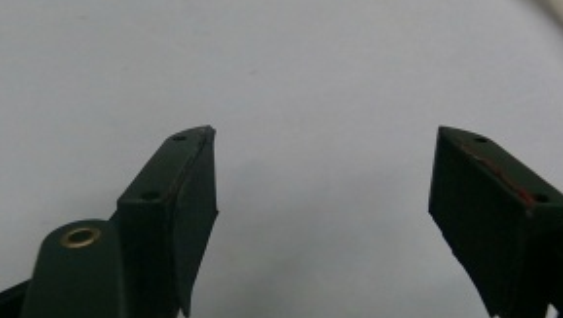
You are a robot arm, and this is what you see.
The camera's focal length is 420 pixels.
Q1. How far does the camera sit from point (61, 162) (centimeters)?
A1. 14.0 centimeters

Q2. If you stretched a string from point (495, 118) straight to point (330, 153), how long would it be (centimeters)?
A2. 7.5 centimeters

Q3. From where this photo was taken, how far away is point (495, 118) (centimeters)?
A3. 17.3 centimeters

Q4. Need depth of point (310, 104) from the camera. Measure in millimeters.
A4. 167 millimeters

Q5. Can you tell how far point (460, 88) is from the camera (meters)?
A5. 0.181 meters

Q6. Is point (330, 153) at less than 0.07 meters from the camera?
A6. No

